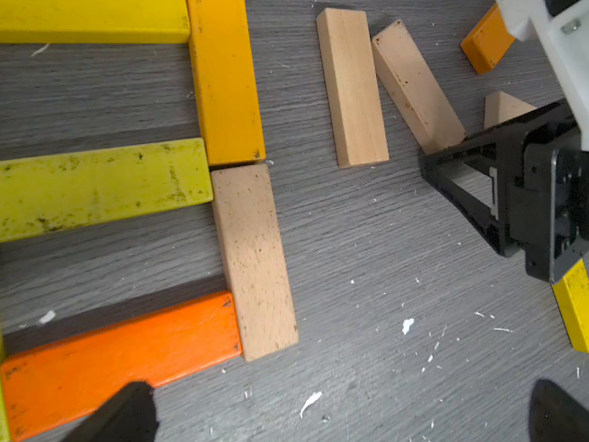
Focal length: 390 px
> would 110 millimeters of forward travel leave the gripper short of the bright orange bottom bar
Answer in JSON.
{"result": false}
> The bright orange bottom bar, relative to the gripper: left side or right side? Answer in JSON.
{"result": "left"}
